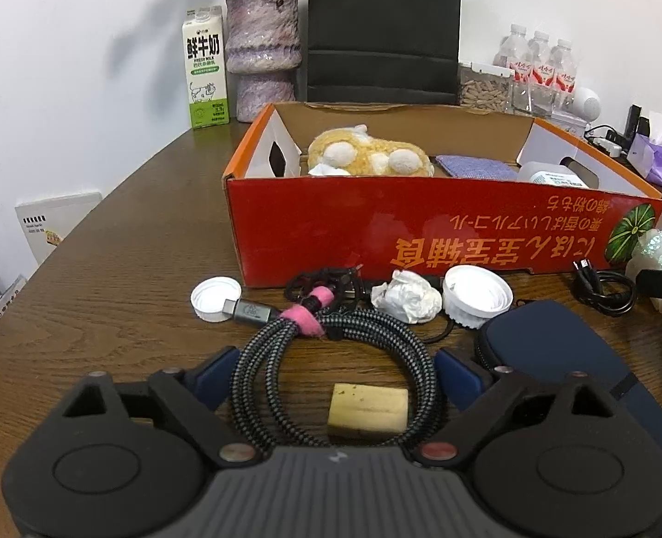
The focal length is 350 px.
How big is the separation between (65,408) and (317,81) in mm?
572

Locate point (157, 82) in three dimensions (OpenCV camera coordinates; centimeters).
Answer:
(-37.8, -40.1, 60.0)

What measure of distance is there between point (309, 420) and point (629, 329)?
21.4cm

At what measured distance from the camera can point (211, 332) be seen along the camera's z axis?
179mm

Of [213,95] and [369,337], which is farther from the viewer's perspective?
[213,95]

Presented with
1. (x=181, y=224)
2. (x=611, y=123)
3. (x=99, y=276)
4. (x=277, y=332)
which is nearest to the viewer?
(x=277, y=332)

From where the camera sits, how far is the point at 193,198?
1.042 ft

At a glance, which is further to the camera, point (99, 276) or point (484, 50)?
point (484, 50)

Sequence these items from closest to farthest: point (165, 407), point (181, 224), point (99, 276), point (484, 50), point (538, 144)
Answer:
point (165, 407) → point (99, 276) → point (181, 224) → point (538, 144) → point (484, 50)

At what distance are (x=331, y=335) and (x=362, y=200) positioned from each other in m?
0.068

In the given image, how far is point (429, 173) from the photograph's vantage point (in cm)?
26.4

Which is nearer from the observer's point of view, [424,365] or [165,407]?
[165,407]

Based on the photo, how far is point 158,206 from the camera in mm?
309

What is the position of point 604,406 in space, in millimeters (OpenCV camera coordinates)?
(73, 37, 65)

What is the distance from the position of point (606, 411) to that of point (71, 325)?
27.0 cm

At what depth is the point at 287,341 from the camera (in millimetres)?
157

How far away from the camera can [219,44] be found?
0.488m

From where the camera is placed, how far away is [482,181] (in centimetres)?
16.3

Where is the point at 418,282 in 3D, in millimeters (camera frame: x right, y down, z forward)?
(45, 7, 173)

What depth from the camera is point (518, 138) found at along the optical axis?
1.219 feet

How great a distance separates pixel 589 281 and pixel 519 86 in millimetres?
501

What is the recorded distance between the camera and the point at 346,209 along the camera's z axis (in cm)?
17.1

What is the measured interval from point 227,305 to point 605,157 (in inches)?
13.96
